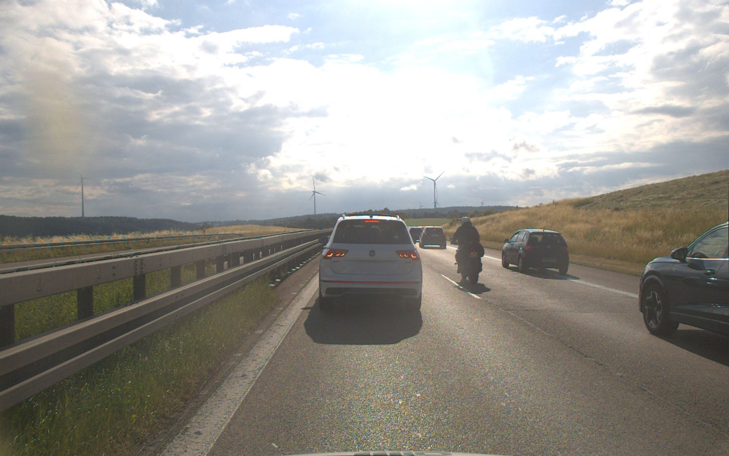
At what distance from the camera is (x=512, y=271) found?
20779 millimetres

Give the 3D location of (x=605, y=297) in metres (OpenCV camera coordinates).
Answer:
(5.17, 1.55, 13.52)

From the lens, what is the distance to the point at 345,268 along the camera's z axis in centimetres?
1011

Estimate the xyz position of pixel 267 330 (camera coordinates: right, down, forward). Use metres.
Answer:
(-1.49, 1.46, 8.87)

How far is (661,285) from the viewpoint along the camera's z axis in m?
9.01

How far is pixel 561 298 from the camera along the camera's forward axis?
1326 cm

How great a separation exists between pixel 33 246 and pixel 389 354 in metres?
28.6

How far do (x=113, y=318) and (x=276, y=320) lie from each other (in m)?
4.43

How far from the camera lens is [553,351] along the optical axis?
7533mm

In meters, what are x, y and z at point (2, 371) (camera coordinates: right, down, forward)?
(-2.08, 0.79, 3.47)

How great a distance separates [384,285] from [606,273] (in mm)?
13284

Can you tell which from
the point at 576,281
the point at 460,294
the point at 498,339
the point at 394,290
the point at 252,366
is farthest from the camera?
the point at 576,281

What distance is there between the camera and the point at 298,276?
18.1 meters

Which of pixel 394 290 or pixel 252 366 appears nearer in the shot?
pixel 252 366

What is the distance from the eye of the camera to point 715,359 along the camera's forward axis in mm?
7171

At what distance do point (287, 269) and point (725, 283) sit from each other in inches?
530

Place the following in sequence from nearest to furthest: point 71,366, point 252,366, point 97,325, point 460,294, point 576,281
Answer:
point 71,366
point 97,325
point 252,366
point 460,294
point 576,281

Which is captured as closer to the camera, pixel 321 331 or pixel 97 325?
pixel 97 325

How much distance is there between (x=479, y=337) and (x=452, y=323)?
111 cm

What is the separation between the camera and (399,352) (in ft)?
24.1

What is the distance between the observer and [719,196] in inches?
2359

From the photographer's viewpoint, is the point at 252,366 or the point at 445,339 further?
the point at 445,339

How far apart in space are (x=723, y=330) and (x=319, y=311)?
20.3 ft
